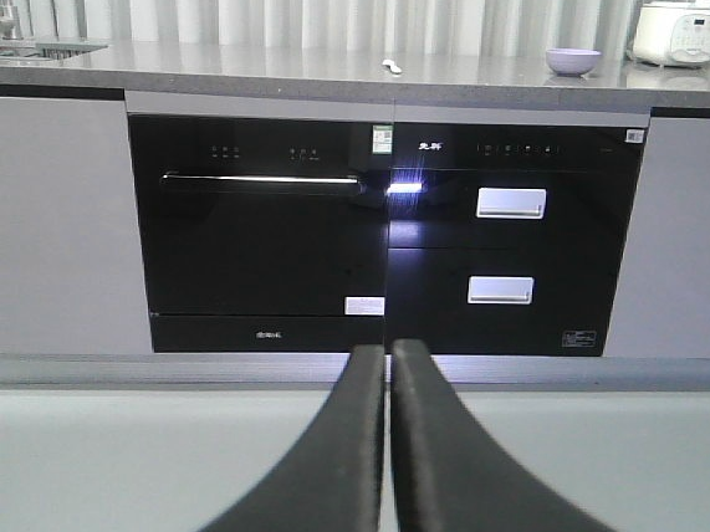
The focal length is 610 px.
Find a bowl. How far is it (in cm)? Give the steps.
Location: (567, 61)
Edges: (547, 62), (597, 62)
Size in the image = 597 - 547 = 50 px
True size ≈ 11.6 cm
Distance from the camera = focal length * true size / size in the image = 610 * 11.6 / 50 = 141.5 cm
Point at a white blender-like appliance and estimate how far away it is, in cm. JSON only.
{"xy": [678, 31], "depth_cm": 173.2}
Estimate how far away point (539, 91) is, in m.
1.36
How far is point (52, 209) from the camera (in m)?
1.41
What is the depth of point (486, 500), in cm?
6.8
